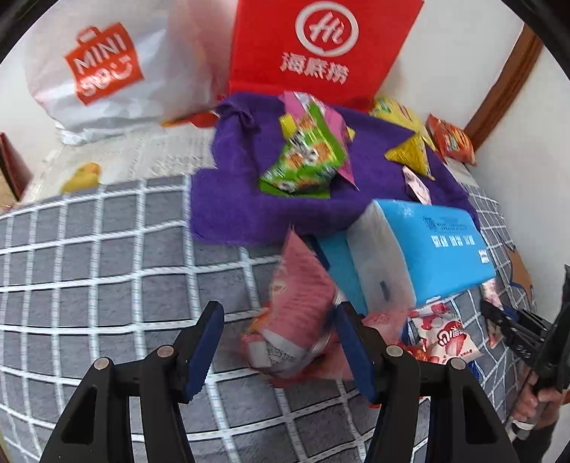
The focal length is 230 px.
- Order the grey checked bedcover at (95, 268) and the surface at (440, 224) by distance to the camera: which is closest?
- the grey checked bedcover at (95, 268)
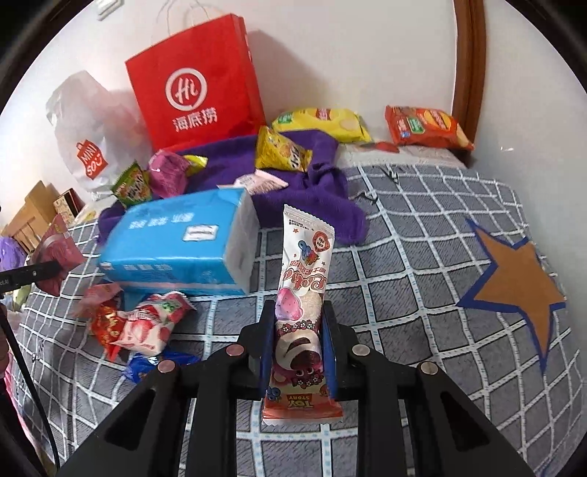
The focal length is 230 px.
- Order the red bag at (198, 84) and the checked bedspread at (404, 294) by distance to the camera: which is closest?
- the checked bedspread
